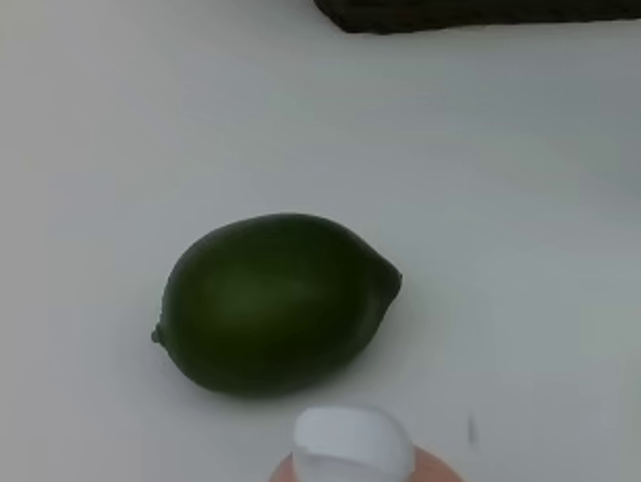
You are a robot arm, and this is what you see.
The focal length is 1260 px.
Question: For this image, determine the depth of the point at (108, 38).
Answer: 54.9 centimetres from the camera.

Question: Along the viewing direction, how far away is the point at (586, 304)?
Answer: I'd estimate 45.8 centimetres.

Question: distance from the point at (177, 32) to the point at (332, 28)?
Answer: Best guess: 6.6 centimetres.

